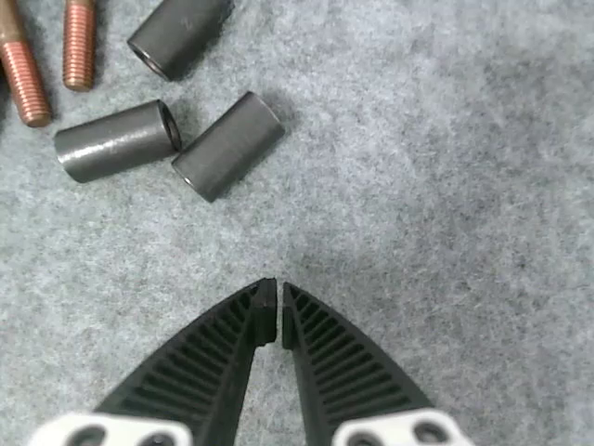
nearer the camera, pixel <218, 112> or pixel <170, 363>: pixel <170, 363>
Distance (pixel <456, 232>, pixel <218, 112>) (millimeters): 88
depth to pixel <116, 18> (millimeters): 148
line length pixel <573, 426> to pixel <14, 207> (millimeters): 192
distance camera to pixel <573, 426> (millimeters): 129
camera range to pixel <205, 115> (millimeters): 143
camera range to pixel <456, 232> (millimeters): 137
